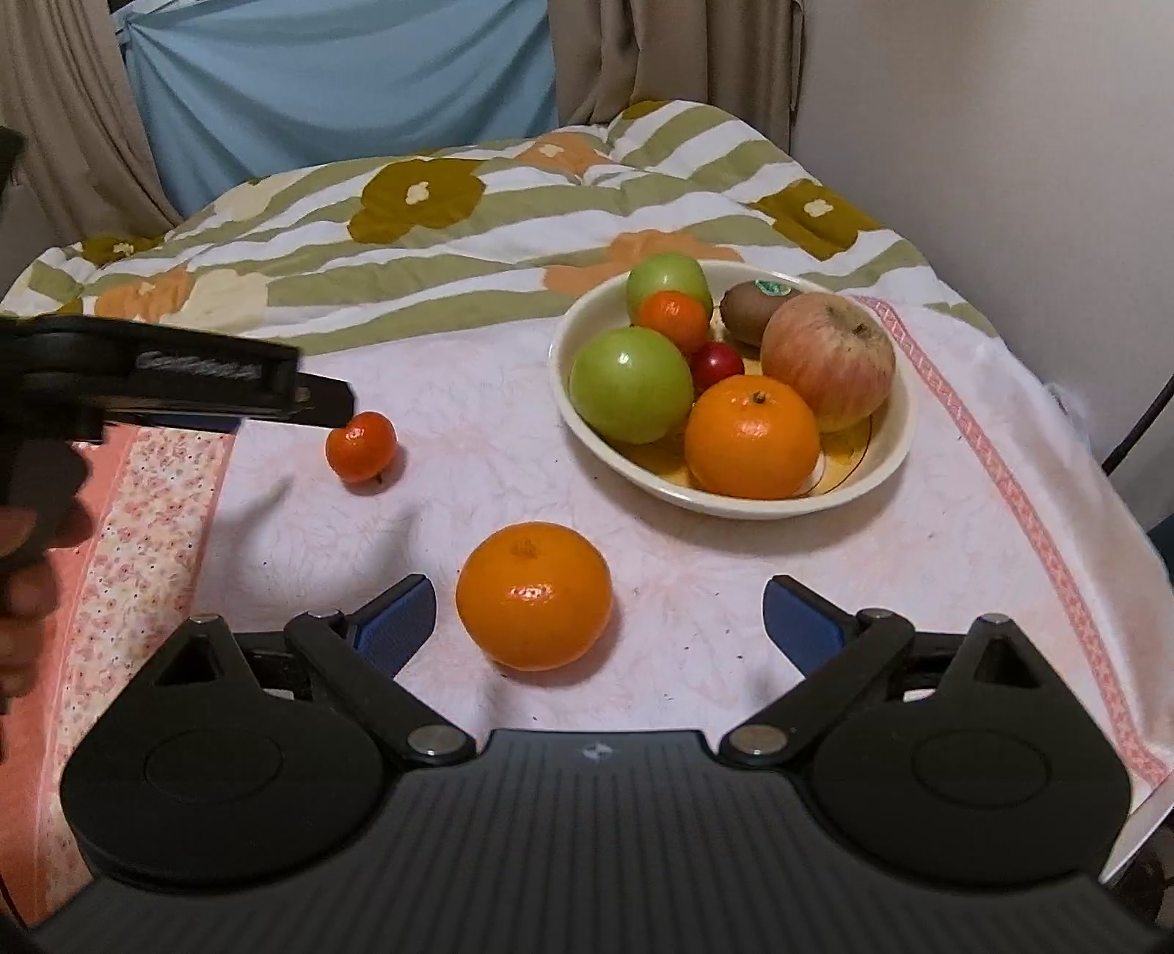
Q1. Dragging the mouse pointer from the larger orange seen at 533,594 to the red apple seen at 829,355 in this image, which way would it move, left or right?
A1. right

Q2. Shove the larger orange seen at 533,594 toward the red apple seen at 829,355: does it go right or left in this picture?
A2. right

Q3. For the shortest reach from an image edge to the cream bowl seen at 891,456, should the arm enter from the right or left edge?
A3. right

